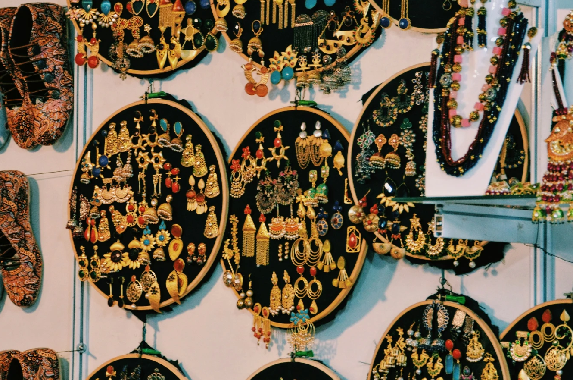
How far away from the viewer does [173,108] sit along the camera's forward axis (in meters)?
2.73

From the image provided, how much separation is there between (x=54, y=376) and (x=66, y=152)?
0.63 metres

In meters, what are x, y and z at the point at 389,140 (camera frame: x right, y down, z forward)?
(0.23, -0.11, 2.34)

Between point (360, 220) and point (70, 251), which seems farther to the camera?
point (70, 251)

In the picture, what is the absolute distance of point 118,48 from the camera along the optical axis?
2845 mm

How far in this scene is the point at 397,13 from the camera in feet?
7.74

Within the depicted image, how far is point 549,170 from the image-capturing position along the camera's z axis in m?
1.81

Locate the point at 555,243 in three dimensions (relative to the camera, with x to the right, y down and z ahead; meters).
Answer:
(0.56, 0.11, 2.13)

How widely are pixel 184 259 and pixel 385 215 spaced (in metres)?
0.62

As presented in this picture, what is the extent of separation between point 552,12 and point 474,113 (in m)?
0.31

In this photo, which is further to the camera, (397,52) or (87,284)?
(87,284)

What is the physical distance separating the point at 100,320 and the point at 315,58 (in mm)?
983

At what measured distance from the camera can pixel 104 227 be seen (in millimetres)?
2832

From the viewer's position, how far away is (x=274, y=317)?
250 centimetres

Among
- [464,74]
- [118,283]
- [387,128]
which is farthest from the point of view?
[118,283]

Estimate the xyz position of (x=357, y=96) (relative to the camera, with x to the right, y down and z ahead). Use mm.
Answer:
(169, -222, 2454)

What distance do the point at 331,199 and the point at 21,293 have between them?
1.07 metres

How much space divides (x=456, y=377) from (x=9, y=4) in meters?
1.82

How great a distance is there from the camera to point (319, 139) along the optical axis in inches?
96.9

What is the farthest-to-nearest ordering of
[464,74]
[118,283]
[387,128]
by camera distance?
[118,283], [387,128], [464,74]

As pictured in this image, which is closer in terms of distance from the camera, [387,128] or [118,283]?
[387,128]

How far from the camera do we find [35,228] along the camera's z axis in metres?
3.05

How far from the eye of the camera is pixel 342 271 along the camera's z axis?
2.39 metres
